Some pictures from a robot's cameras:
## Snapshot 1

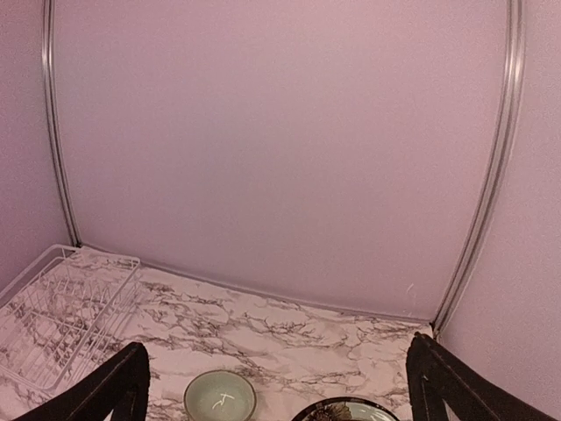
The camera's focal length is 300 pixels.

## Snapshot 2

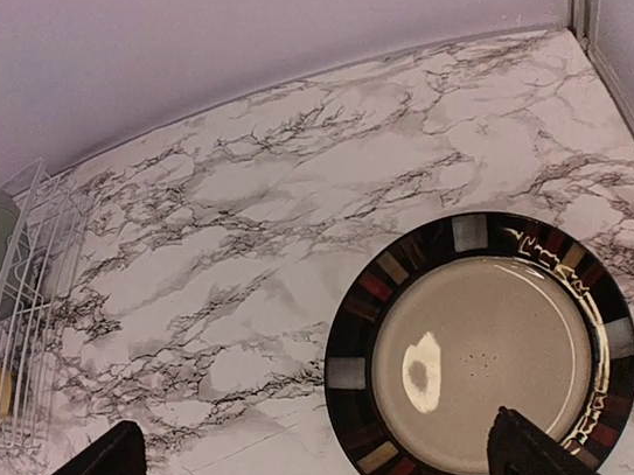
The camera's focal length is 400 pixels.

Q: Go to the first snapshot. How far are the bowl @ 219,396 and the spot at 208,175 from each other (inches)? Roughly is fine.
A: 19
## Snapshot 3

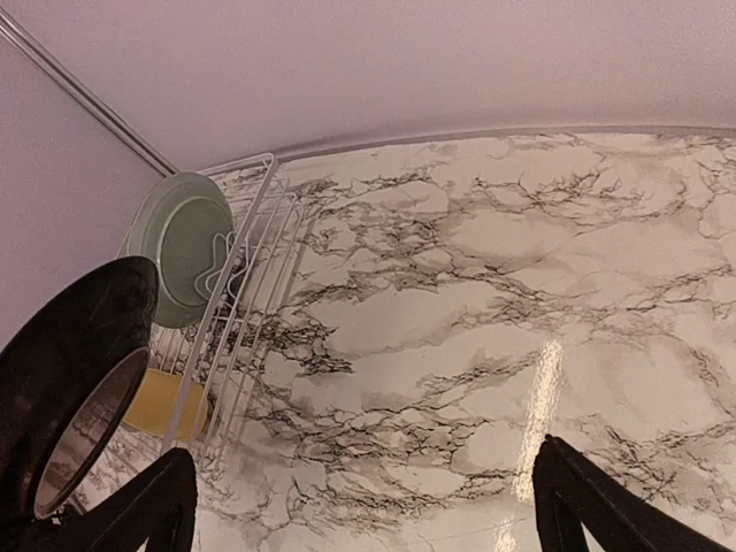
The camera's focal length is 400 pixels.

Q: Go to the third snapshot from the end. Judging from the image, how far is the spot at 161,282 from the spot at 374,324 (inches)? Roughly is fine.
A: 21
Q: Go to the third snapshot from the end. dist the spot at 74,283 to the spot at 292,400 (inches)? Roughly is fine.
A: 25
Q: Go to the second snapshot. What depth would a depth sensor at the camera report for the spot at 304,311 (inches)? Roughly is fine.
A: 13
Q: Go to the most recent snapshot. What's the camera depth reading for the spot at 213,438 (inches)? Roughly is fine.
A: 18
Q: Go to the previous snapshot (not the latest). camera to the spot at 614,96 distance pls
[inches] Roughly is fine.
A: 13
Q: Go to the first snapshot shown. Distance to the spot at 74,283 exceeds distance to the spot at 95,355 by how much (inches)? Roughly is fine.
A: 7
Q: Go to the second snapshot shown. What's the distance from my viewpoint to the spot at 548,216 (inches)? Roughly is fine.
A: 12
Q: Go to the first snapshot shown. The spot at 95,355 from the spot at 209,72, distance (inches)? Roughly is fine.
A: 25
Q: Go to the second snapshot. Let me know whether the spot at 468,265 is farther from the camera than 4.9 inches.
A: Yep
